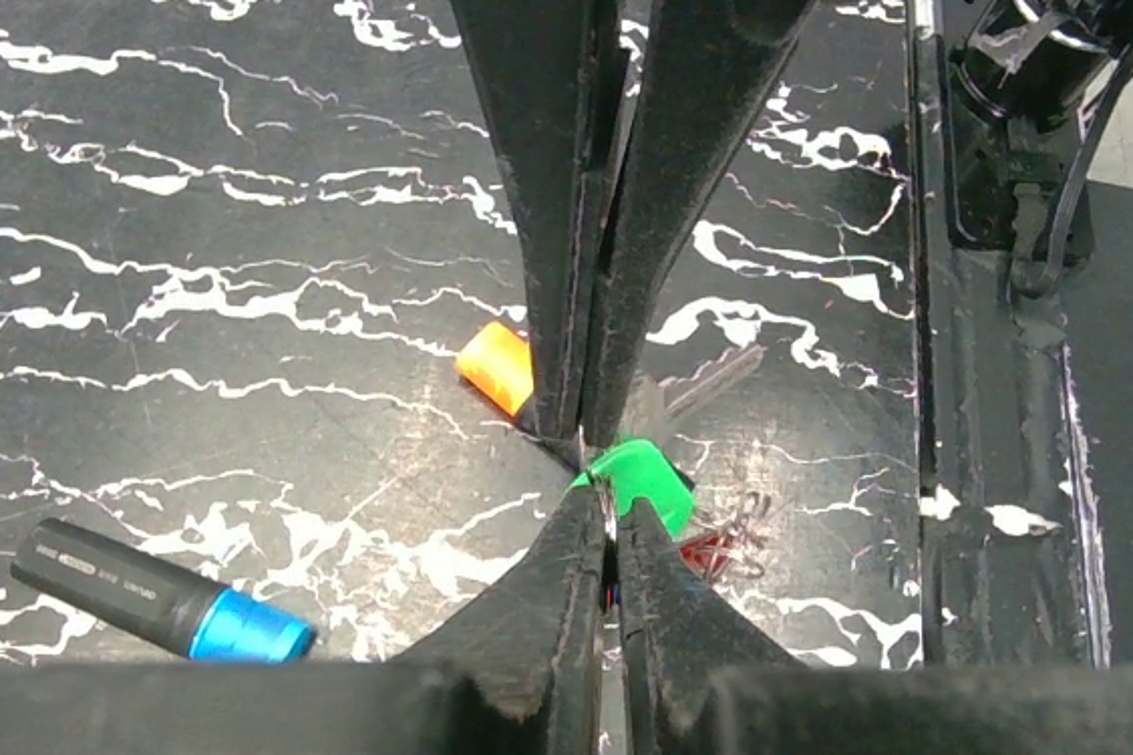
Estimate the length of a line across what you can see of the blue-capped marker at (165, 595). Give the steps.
Actual span: about 2.6 cm
Edge pixels: (146, 638), (178, 567)
Span in pixels = sqrt((178 - 146)^2 + (638 - 567)^2) = 78 px
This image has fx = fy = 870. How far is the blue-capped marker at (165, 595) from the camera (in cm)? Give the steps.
Distance = focal length * actual span / span in pixels = 870 * 2.6 / 78 = 29.0 cm
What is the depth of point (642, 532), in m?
0.120
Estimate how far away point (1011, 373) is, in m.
0.389
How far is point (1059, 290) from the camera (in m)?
0.406
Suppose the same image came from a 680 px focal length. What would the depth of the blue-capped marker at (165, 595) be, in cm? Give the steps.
Distance = focal length * actual span / span in pixels = 680 * 2.6 / 78 = 22.7 cm
